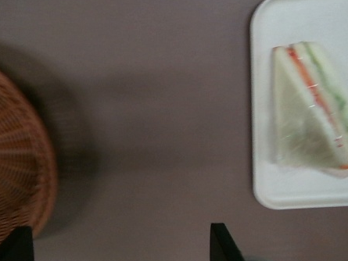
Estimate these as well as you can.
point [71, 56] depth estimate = 37 cm
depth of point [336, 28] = 34 cm
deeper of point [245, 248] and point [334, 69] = Point [245, 248]
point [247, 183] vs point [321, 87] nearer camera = Point [321, 87]
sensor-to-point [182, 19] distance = 35 cm
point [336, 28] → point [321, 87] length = 7 cm
